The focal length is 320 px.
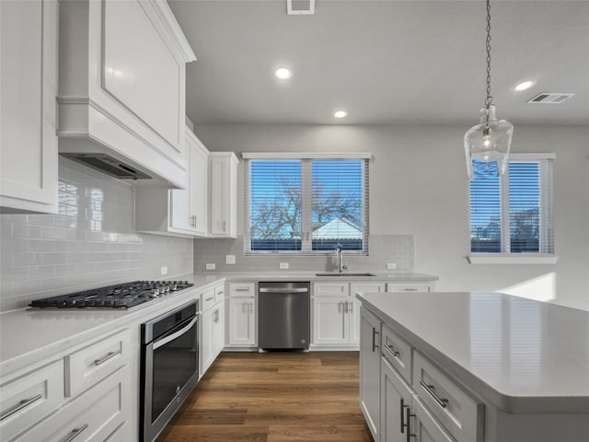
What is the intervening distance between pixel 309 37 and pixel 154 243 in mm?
2200

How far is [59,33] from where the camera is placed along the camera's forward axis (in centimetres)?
129

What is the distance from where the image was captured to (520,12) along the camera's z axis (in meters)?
2.17

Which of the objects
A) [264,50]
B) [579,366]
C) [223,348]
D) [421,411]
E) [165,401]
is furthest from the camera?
[223,348]

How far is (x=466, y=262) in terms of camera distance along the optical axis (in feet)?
13.8

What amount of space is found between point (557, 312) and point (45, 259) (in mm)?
2514

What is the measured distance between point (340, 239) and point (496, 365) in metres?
3.41

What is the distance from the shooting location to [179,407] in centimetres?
230

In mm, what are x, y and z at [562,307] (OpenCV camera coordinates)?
(1319, 423, 1562)

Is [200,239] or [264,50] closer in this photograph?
[264,50]

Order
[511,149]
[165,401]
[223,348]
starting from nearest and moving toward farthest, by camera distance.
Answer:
[165,401] < [223,348] < [511,149]

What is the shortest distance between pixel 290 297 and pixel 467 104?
2.97m

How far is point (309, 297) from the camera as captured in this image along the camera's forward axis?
3.56m

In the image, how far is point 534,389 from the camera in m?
0.68

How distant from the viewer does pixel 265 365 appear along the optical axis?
3184mm

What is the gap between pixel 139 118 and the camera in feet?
5.50

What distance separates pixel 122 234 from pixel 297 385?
1888 mm

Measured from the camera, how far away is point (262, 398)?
2.49 meters

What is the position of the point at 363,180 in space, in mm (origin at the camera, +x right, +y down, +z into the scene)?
(927, -534, 4242)

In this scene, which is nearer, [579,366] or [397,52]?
[579,366]

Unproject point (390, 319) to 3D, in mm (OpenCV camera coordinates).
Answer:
(428, 436, 1415)

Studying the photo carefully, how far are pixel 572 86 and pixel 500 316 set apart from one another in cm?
321

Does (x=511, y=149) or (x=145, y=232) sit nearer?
(x=145, y=232)
